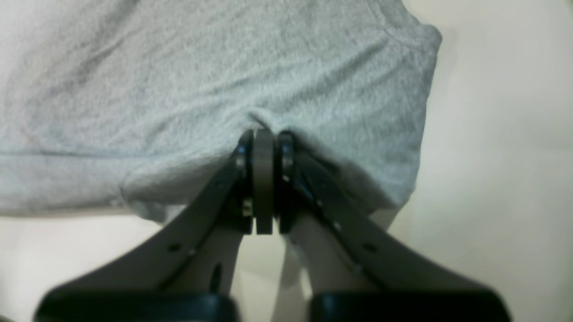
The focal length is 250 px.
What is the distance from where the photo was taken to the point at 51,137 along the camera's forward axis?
239mm

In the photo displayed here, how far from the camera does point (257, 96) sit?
211 mm

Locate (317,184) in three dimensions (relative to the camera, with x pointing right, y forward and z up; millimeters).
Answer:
(11, 83, -8)

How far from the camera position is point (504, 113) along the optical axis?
197 millimetres

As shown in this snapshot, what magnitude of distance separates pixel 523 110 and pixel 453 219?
0.106 metres

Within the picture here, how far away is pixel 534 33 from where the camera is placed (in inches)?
7.99

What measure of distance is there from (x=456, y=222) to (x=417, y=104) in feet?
0.316

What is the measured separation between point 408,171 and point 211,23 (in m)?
0.240

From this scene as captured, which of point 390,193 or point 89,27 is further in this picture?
point 89,27

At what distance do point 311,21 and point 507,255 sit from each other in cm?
25.7

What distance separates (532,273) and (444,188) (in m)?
0.083

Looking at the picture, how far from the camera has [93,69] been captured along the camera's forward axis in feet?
0.886

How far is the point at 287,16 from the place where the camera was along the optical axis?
243 mm

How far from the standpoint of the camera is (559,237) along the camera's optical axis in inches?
6.97

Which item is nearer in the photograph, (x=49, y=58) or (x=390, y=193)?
(x=390, y=193)

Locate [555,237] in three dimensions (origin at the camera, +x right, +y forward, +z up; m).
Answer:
(0.199, 0.177, -0.056)

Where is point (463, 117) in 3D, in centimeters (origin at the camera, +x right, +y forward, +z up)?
(14.7, 20.2, 3.6)

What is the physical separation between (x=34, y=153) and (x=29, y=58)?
5.47 inches

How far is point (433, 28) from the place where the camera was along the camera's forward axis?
0.665 feet

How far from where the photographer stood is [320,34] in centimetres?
22.6
